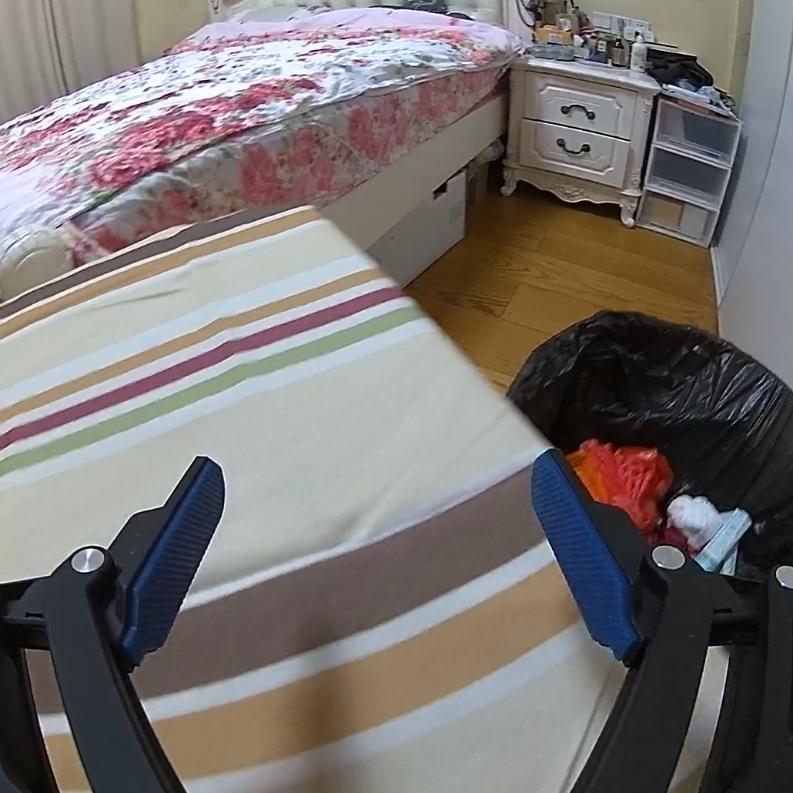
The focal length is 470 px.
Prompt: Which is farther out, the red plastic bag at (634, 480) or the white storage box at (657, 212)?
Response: white storage box

